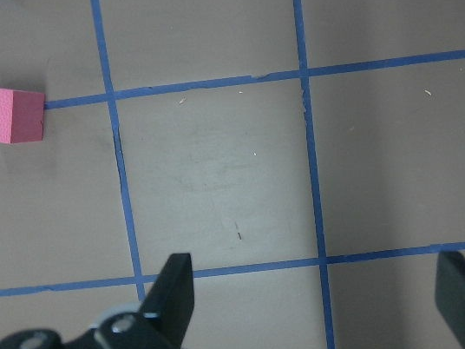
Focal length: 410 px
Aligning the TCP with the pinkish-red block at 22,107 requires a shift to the left.
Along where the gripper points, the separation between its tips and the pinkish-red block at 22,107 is 31.1 centimeters.
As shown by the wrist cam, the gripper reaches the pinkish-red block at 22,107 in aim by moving up.
